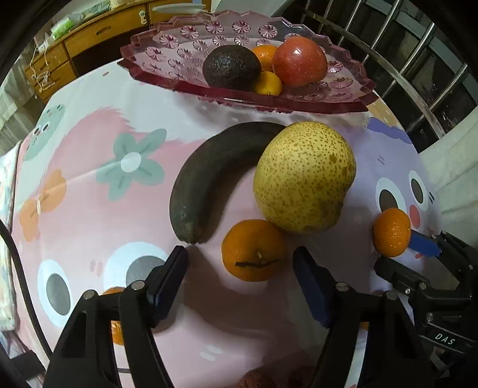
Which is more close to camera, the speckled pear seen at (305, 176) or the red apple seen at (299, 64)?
The speckled pear, it seems.

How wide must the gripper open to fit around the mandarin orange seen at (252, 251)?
Around 3.9 cm across.

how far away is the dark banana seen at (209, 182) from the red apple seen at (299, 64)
I get 14.4 cm.

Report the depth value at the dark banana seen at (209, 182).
Approximately 11.7 cm.

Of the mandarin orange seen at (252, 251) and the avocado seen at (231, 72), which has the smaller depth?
The mandarin orange is nearer the lens.

